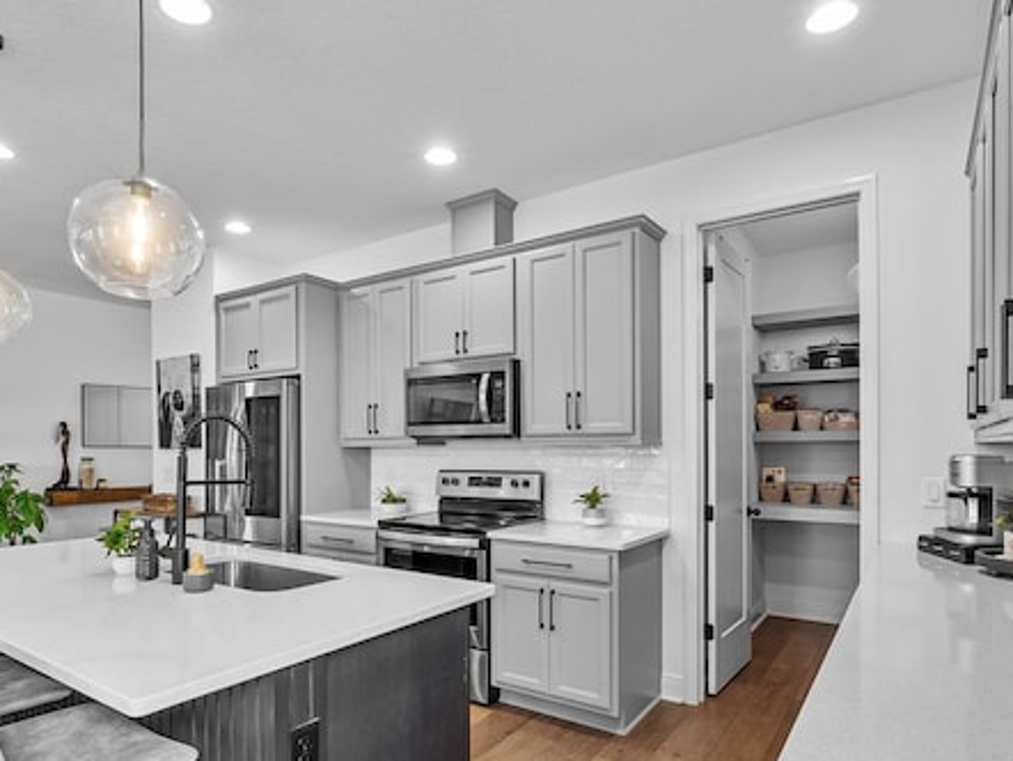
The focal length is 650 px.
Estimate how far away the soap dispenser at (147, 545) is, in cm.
219.7
